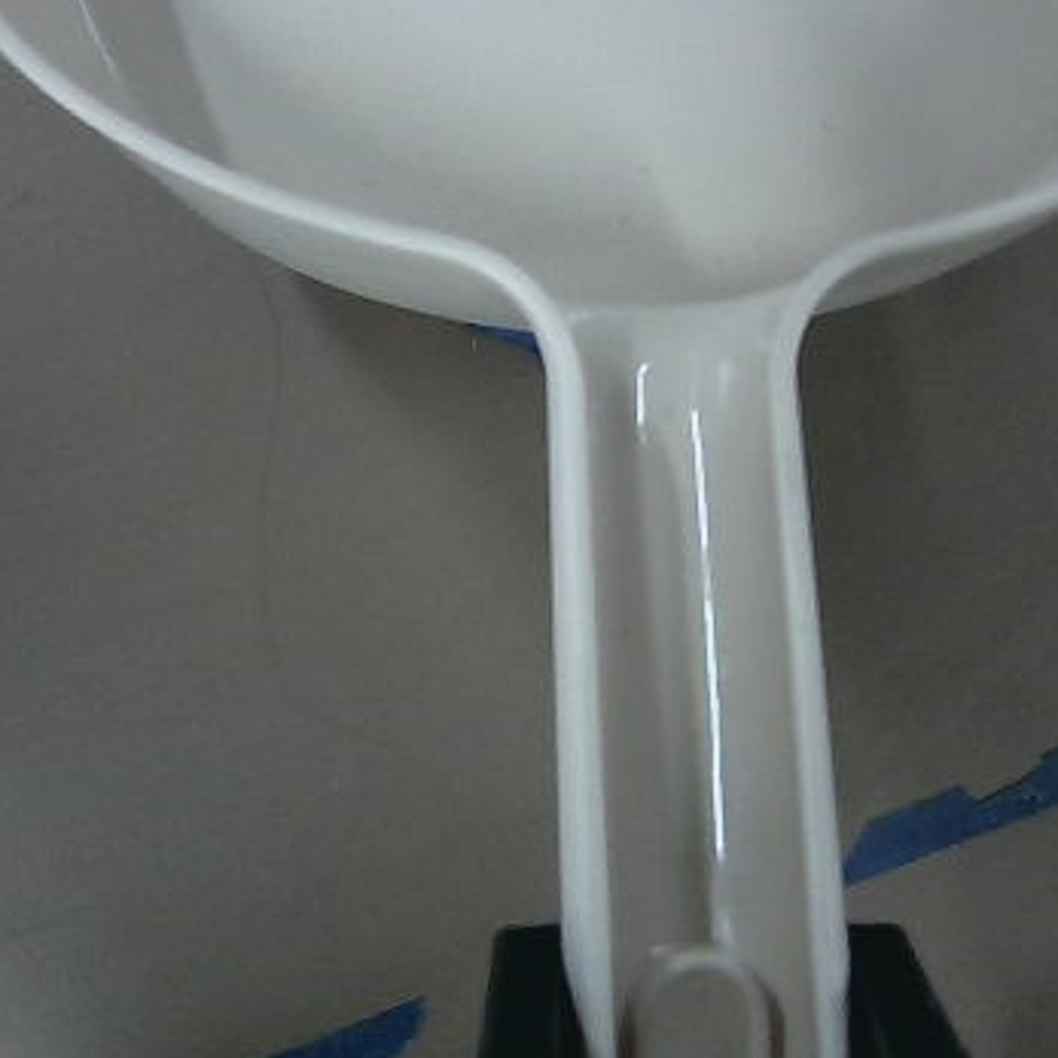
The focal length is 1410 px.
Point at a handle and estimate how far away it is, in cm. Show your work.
Position in the image: (699, 830)
Opposite edges: (562, 781), (830, 763)
Size in the image = sqrt((830 - 562)^2 + (781 - 763)^2) = 269 px
Actual size ≈ 2.8 cm
Distance from the camera = focal length * actual size / size in the image = 1410 * 2.8 / 269 = 14.7 cm
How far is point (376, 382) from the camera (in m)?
0.28
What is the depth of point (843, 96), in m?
0.24
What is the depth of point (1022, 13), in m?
0.23
